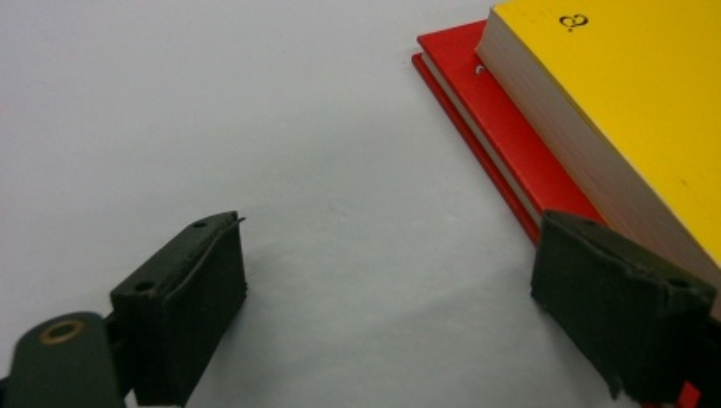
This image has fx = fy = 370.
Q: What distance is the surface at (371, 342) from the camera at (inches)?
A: 3.7 in
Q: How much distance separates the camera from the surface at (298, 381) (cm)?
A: 9.0 cm
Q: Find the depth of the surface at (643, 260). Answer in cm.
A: 6.4 cm
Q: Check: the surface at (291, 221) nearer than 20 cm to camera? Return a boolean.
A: true
